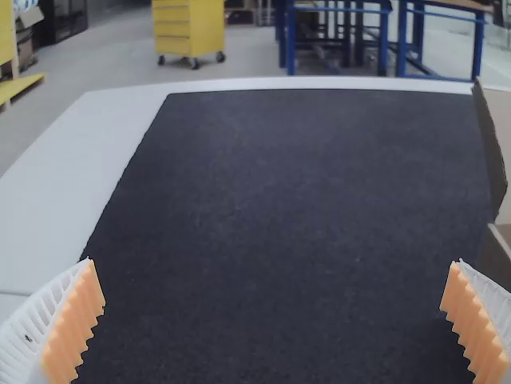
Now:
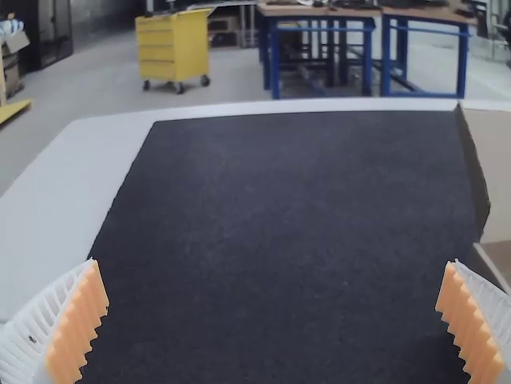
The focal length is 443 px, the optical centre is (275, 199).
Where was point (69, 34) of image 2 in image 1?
[84, 9]
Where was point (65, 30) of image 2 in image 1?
[80, 6]
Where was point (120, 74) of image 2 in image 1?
[135, 49]
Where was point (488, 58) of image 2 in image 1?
[503, 47]
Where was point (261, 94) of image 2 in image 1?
[276, 71]
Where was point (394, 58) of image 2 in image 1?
[409, 41]
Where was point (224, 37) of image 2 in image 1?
[241, 14]
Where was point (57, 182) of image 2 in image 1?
[67, 153]
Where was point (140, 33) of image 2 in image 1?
[155, 9]
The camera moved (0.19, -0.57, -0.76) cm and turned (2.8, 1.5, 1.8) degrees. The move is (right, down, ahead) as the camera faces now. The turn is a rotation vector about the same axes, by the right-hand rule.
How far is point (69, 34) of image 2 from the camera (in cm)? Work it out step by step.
Match in image 1: (84, 9)
Lens distortion: too large to triangulate
Depth by eye ≈ 701.0 cm
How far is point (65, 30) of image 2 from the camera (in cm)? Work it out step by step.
Match in image 1: (80, 6)
Lens distortion: too large to triangulate
Depth by eye ≈ 689.7 cm
